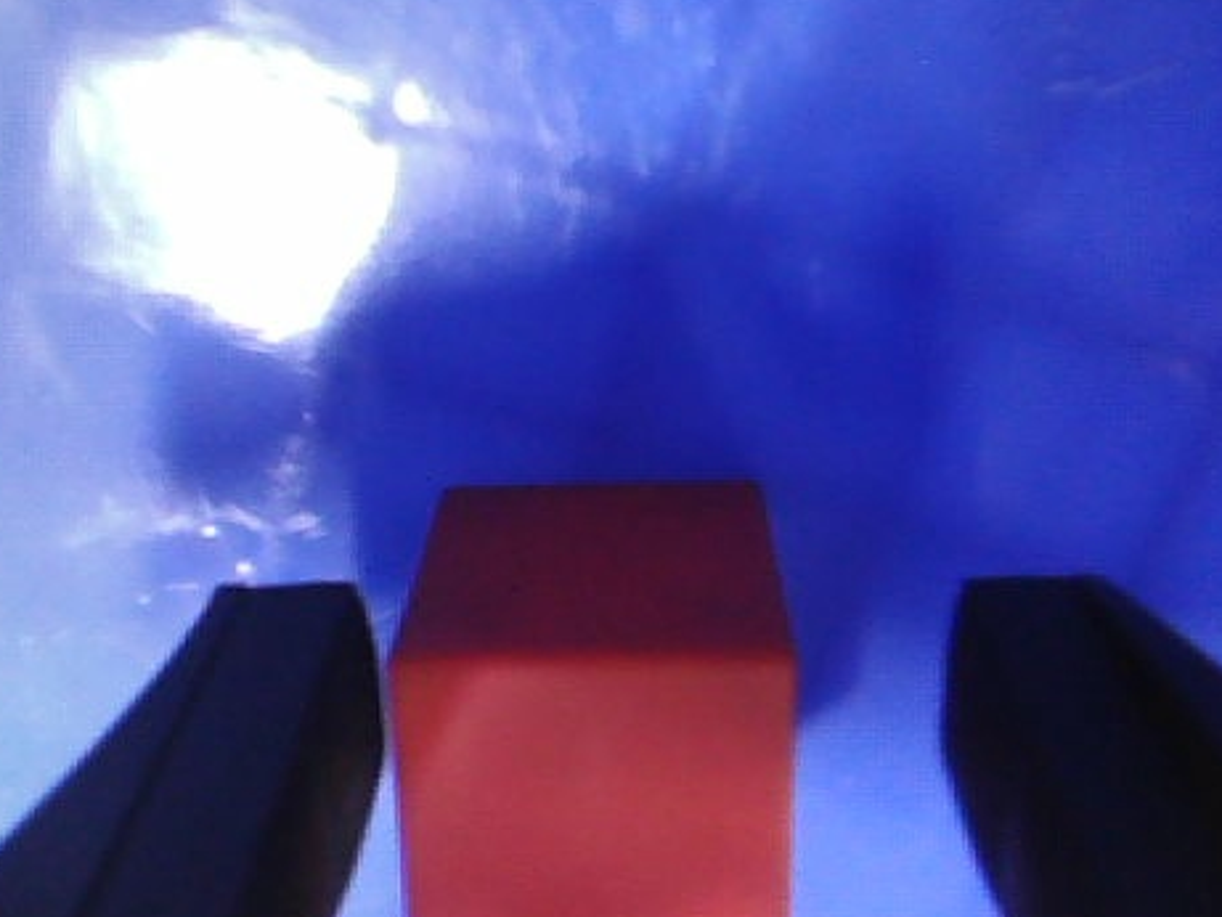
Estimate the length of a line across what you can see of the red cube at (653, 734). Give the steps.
Actual span ≈ 3.6 cm
Opposite edges: (393, 737), (794, 733)
Span in the image = √((794 - 393)² + (737 - 733)²) = 401 px
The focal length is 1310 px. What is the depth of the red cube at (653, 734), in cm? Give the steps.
Depth = focal length · actual span / span in the image = 1310 · 3.6 / 401 = 11.8 cm
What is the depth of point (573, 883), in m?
0.12
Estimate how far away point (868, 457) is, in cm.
15.8
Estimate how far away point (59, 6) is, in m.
0.14
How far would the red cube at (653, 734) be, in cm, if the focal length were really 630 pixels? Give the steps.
Depth = focal length · actual span / span in the image = 630 · 3.6 / 401 = 5.7 cm
